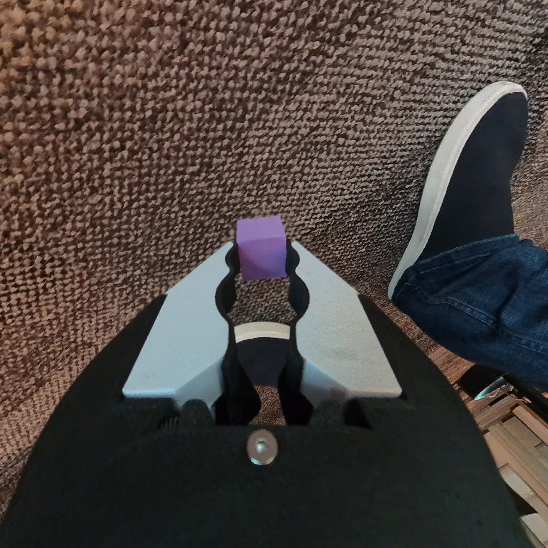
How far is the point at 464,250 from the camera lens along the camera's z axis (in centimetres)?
32.4

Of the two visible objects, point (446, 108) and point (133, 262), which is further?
point (446, 108)

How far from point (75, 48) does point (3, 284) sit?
18.1 cm

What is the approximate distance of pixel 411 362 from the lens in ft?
0.235

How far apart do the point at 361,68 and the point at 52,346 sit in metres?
0.380

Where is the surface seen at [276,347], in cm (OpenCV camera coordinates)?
(0.2, 10.3, 35.9)

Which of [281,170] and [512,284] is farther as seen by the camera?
[512,284]

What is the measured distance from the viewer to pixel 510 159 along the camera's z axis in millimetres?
291

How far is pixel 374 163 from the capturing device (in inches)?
10.58

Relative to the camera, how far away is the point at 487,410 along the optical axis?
3162 millimetres

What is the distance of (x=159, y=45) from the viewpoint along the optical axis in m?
0.150

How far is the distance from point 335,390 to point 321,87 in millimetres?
227

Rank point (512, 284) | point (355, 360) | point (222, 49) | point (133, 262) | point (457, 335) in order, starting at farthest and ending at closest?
point (457, 335)
point (512, 284)
point (133, 262)
point (222, 49)
point (355, 360)

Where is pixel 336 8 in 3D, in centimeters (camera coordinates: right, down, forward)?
(4.3, -18.4, 17.5)

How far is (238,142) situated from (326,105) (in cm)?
8.1

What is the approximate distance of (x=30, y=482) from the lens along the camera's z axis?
0.153 ft

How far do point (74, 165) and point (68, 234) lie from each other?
0.055 metres

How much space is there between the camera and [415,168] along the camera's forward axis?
0.296 meters

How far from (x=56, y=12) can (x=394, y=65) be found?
23.7 centimetres

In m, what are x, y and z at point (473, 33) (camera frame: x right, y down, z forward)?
(0.172, -0.209, 0.225)

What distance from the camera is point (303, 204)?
265mm

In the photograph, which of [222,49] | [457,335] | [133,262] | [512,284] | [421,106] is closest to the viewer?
[222,49]

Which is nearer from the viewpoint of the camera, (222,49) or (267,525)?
(267,525)
